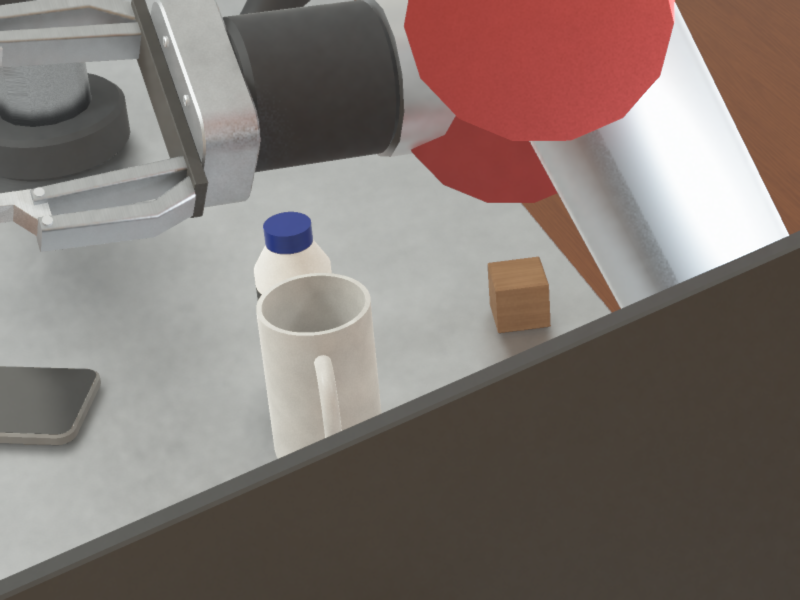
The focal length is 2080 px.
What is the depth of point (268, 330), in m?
1.19
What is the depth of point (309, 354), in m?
1.19
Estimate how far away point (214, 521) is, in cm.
59.5
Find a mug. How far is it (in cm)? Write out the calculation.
Pixel: (317, 364)
Opposite edges: (264, 369), (375, 354)
Span in the image = √((375 − 264)² + (369 − 354)²) = 112 px
True span ≈ 6.5 cm
Depth = focal length × true span ÷ span in the image = 2080 × 6.5 ÷ 112 = 120.7 cm
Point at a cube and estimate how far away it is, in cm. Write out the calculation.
Pixel: (519, 294)
Opposite edges: (514, 259), (523, 329)
Span in the image = √((523 − 514)² + (329 − 259)²) = 71 px
True span ≈ 4.7 cm
Depth = focal length × true span ÷ span in the image = 2080 × 4.7 ÷ 71 = 137.7 cm
